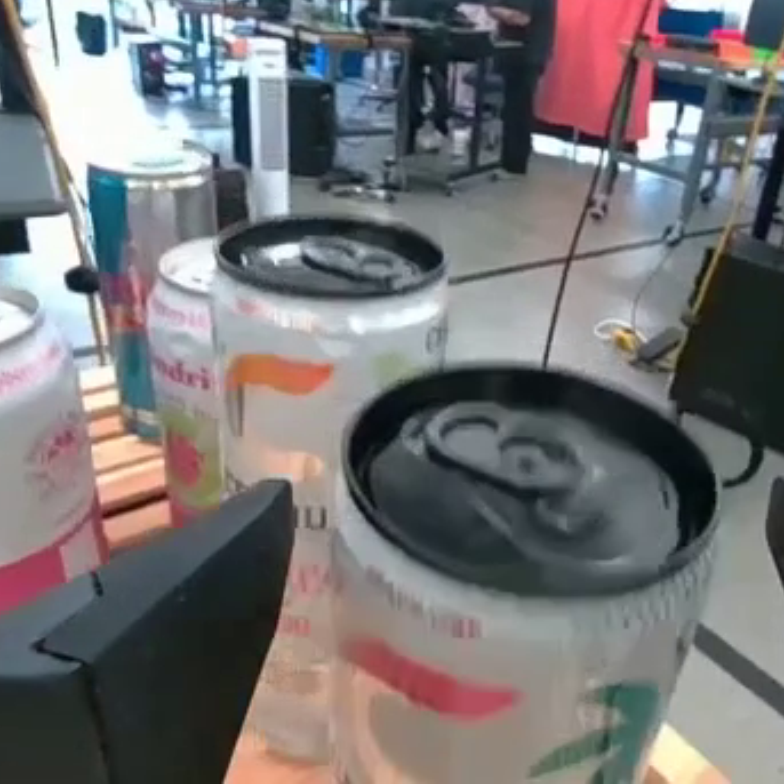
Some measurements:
Operator: Tap the black-topped can at pixel [529, 510] on its right side, camera view. Does the black-topped can at pixel [529, 510] end up closer or farther, relative to the white can at pixel [179, 325]?
a: farther
b: closer
Robot: b
Operator: Splitting the image with a vertical line between the black-topped can at pixel [529, 510] and the white can at pixel [179, 325], is the black-topped can at pixel [529, 510] in the right or left part?
a: left
b: right
Robot: b
